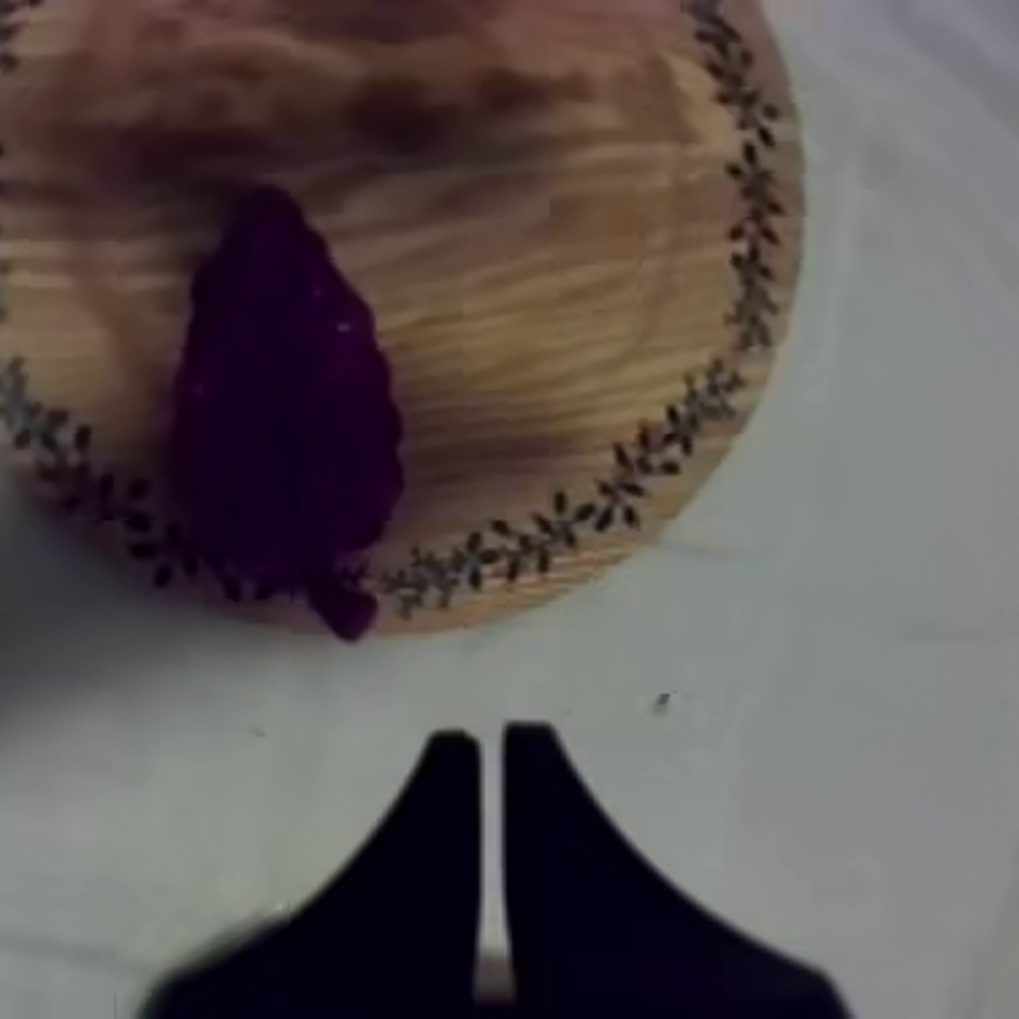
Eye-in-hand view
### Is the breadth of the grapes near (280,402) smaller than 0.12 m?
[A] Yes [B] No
[A]

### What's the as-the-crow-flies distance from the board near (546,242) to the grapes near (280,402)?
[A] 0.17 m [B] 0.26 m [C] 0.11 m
[C]

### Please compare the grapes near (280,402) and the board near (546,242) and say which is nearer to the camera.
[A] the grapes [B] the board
[A]

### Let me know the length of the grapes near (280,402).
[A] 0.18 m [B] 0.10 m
[B]

